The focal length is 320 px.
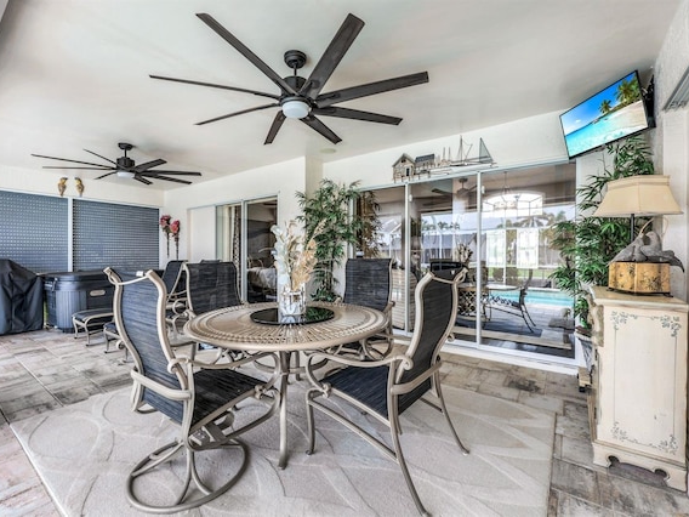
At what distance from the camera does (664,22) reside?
2.22 metres

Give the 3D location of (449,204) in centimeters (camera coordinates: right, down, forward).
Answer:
(147, -76, 464)

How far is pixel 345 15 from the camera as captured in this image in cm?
207

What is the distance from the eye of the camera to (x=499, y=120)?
3.81 metres

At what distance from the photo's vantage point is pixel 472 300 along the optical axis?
4.51m

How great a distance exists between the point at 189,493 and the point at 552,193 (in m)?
4.47

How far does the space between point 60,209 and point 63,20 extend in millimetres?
5281

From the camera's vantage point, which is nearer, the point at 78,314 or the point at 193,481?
the point at 193,481

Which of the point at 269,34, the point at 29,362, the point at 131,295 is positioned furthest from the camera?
the point at 29,362

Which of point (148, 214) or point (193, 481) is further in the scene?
point (148, 214)

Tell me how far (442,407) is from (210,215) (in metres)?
6.24

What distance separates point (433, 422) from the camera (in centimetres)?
237

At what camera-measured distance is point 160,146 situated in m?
4.54

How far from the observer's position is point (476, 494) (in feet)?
5.46

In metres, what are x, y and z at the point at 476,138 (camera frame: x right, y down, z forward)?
(1.62, -1.48, 4.08)

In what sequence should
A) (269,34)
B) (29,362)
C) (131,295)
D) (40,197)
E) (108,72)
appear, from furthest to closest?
(40,197)
(29,362)
(108,72)
(269,34)
(131,295)

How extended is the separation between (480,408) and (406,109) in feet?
9.59

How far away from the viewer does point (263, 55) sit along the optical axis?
2.48m

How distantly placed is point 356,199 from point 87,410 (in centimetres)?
407

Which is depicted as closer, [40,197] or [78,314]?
[78,314]

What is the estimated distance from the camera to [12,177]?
17.5ft

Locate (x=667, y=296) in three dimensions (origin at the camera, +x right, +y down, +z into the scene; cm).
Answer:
(186, 22, 194)

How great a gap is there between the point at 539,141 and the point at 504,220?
1.00 m
